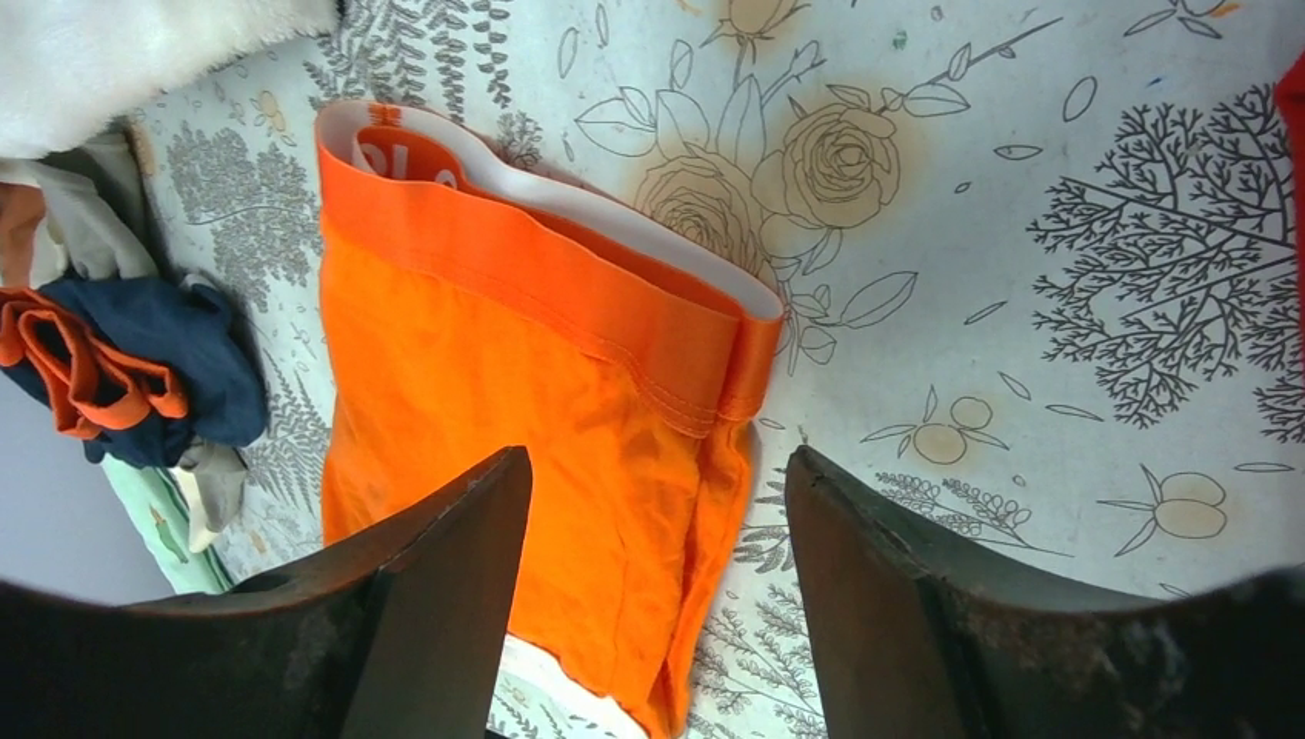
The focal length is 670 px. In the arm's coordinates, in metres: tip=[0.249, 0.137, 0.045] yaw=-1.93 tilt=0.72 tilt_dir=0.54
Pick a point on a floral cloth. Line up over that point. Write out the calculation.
Floral cloth: at (990, 176)
Going straight down, the gripper lands at: (703, 421)
Error right in the image ≈ 0.050 m
Error up in the image ≈ 0.059 m
Image right, in the arm's axes = (cos(yaw), sin(yaw)) = (cos(-1.93), sin(-1.93)) = (-0.352, -0.936)
Image up, in the arm's axes = (-sin(yaw), cos(yaw)) = (0.936, -0.352)
Move = error right × image right + error up × image up = 0.050 × (-0.352, -0.936) + 0.059 × (0.936, -0.352) = (0.038, -0.068) m
New position = tip + move = (0.249, 0.137) + (0.038, -0.068) = (0.287, 0.069) m
Distance to move = √(0.038² + (-0.068)²) = 0.078 m
Lined up before the move (within 0.02 m)? 0.078 ≥ 0.02, so no
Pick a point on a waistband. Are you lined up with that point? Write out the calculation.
Waistband: at (468, 222)
Going straight down, the gripper lands at: (703, 421)
Error right in the image ≈ -0.070 m
Error up in the image ≈ 0.042 m
Image right, in the arm's axes = (cos(yaw), sin(yaw)) = (cos(-1.93), sin(-1.93)) = (-0.352, -0.936)
Image up, in the arm's axes = (-sin(yaw), cos(yaw)) = (0.936, -0.352)
Move = error right × image right + error up × image up = -0.070 × (-0.352, -0.936) + 0.042 × (0.936, -0.352) = (0.064, 0.051) m
New position = tip + move = (0.249, 0.137) + (0.064, 0.051) = (0.313, 0.188) m
Distance to move = √(0.064² + 0.051²) = 0.082 m
Lined up (within 0.02 m)? 0.082 ≥ 0.02, so no
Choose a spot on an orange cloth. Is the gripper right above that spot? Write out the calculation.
Orange cloth: at (106, 385)
Going straight down, the gripper lands at: (703, 421)
Error right in the image ≈ -0.372 m
Error up in the image ≈ -0.082 m (measured in the arm's xy plane; from this camera angle, the point appears above the landing spot)
Image right, in the arm's axes = (cos(yaw), sin(yaw)) = (cos(-1.93), sin(-1.93)) = (-0.352, -0.936)
Image up, in the arm's axes = (-sin(yaw), cos(yaw)) = (0.936, -0.352)
Move = error right × image right + error up × image up = -0.372 × (-0.352, -0.936) + (-0.082) × (0.936, -0.352) = (0.054, 0.377) m
New position = tip + move = (0.249, 0.137) + (0.054, 0.377) = (0.303, 0.514) m
Distance to move = √(0.054² + 0.377²) = 0.381 m
Lined up (within 0.02 m)? 0.381 ≥ 0.02, so no
